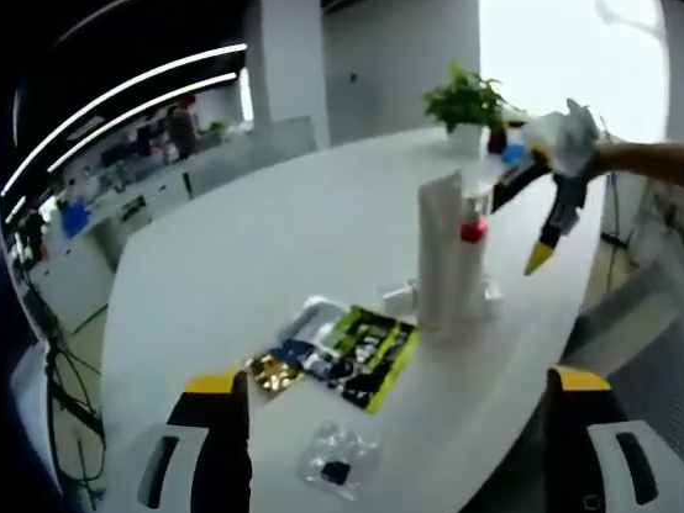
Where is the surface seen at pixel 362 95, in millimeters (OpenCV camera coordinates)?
(166, -1925, 2711)

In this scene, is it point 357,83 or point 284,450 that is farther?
point 357,83

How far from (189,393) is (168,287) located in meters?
0.480

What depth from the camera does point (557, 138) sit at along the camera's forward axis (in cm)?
16.3

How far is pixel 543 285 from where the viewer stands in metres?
0.298

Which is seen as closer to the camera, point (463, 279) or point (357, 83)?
point (463, 279)

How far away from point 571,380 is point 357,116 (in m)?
3.372

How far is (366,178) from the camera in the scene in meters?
0.757

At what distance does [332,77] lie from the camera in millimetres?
2807

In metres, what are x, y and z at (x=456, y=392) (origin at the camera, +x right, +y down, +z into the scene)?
(0.108, 0.136, 0.215)

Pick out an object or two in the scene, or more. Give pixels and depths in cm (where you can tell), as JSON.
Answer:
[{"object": "potted plant", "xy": [468, 109], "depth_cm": 76.4}, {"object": "sachets", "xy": [338, 350], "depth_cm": 28.4}, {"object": "small clear bag", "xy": [336, 461]}]

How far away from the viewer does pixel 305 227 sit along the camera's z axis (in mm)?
547

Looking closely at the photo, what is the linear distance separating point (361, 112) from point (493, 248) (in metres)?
3.016

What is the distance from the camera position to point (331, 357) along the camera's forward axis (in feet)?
0.913

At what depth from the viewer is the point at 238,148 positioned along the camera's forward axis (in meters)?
1.167

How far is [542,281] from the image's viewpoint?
305 mm

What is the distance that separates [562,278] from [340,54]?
3.449 m

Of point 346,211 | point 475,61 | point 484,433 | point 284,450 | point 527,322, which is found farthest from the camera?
point 475,61
